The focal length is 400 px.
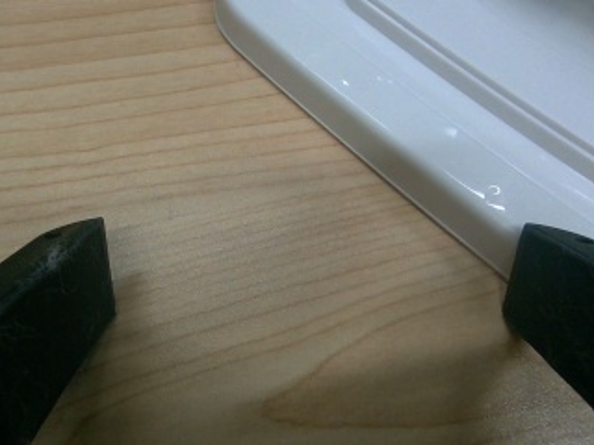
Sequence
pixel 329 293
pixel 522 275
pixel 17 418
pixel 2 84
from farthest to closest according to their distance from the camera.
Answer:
pixel 2 84 > pixel 329 293 > pixel 522 275 > pixel 17 418

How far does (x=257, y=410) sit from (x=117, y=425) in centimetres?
3.0

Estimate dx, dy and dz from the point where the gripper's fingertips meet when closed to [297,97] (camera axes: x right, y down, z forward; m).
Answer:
(-0.002, -0.046, 0.009)

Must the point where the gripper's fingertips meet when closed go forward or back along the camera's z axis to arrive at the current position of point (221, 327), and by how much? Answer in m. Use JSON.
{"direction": "back", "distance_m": 0.019}

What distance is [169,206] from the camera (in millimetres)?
107

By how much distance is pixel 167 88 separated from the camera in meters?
0.124

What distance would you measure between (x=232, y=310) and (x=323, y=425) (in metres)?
0.033

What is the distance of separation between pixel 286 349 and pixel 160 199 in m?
0.052

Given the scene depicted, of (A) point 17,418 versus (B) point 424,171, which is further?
(B) point 424,171

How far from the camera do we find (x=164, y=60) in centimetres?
12.9

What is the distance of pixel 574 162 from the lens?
0.102m

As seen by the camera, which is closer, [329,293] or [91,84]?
[329,293]

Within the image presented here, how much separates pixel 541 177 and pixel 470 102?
0.038 meters

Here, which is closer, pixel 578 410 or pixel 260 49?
pixel 578 410

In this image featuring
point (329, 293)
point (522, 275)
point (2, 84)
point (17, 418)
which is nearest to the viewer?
point (17, 418)

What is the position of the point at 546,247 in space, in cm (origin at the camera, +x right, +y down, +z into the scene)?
(4.4, 0.4, 7.3)

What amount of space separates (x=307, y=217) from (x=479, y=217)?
1.62 inches

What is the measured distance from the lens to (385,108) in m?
0.114

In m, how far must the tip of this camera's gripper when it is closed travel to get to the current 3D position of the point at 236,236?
0.021

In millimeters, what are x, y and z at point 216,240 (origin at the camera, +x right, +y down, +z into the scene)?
(-21, 5, 104)

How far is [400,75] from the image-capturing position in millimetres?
121

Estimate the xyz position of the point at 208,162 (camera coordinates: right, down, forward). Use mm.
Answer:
(-25, -17, 114)

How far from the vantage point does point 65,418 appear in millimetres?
85

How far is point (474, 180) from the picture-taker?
3.75 inches

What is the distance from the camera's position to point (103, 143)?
0.114 meters

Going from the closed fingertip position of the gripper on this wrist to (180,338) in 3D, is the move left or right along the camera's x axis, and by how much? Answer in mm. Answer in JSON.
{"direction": "left", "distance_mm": 30}

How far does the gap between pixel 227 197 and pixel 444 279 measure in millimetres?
60
